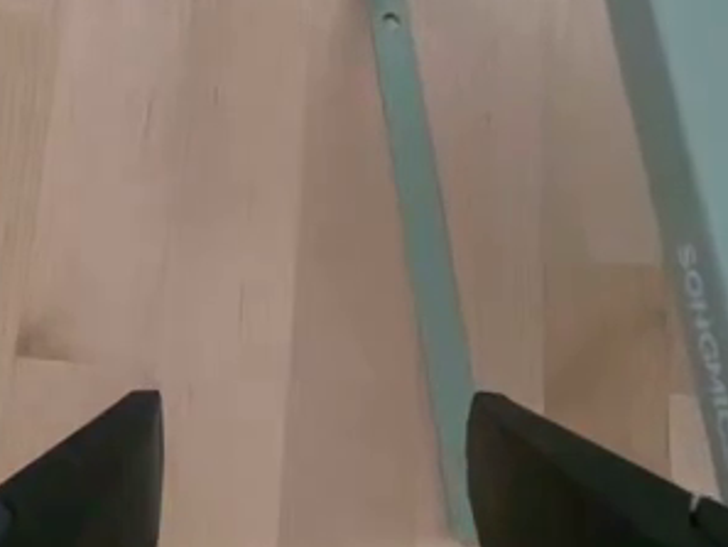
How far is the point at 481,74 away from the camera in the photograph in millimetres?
330

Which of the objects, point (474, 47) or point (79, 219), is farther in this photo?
point (474, 47)

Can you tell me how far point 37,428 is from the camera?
0.833ft

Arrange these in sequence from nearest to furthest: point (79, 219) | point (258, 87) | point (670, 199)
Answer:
1. point (670, 199)
2. point (79, 219)
3. point (258, 87)

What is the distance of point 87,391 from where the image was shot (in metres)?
0.261

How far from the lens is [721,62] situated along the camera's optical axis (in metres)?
0.161

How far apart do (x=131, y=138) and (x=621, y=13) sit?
18.1 centimetres

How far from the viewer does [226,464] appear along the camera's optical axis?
0.267 m

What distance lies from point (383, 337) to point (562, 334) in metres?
0.069

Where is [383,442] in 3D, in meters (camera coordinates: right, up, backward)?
(0.006, -0.060, -0.282)

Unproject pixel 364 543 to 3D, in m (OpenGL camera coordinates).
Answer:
(-0.001, -0.092, -0.271)

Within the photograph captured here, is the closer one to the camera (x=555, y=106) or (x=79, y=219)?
(x=79, y=219)

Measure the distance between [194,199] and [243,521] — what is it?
0.115 metres

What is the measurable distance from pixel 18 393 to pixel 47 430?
0.016 m

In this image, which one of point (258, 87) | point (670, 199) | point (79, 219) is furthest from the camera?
point (258, 87)

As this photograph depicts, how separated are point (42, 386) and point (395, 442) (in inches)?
4.89

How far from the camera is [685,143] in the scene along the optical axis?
0.155 meters

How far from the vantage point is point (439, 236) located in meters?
0.307

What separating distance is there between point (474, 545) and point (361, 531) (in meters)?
0.040

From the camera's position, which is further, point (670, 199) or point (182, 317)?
point (182, 317)

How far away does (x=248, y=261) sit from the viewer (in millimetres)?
286

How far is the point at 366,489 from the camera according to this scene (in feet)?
0.907

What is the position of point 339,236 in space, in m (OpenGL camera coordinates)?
(-0.010, 0.013, -0.297)
